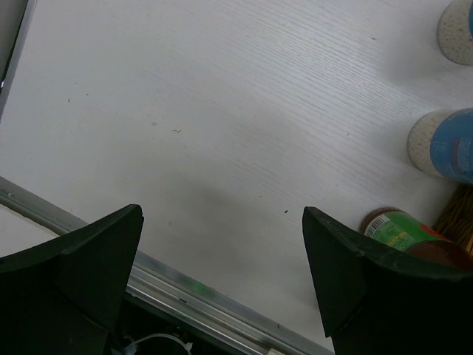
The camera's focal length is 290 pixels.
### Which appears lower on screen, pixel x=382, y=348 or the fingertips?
pixel x=382, y=348

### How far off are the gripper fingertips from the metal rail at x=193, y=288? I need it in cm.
21.2

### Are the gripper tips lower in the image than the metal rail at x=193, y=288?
no

